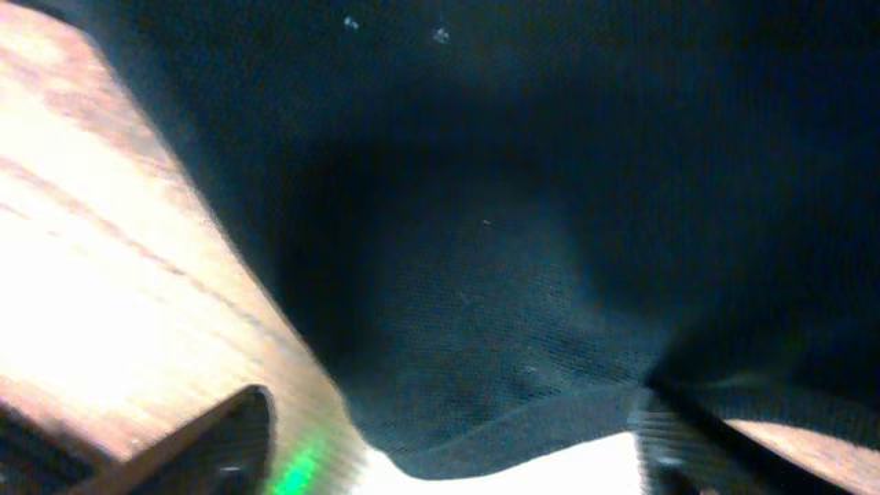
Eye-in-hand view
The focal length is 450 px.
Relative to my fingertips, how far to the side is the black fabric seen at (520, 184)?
right: 1.5 centimetres
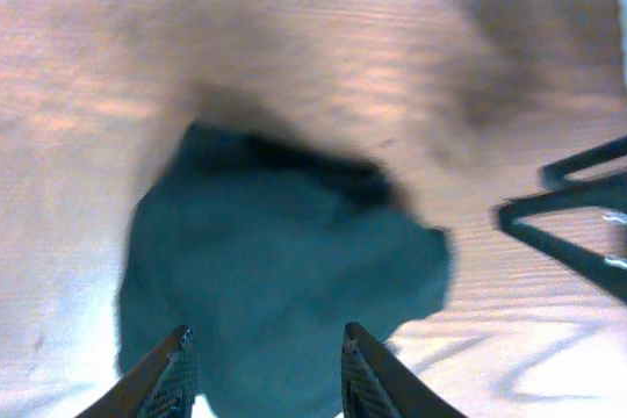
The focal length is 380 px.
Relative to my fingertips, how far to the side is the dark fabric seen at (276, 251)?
right: 1.2 centimetres
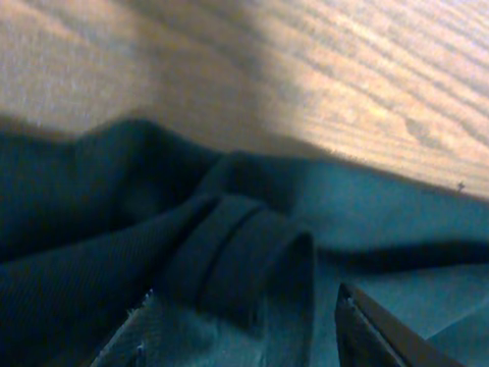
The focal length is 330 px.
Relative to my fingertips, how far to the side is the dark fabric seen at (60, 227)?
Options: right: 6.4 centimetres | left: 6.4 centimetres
left: 6.4 centimetres
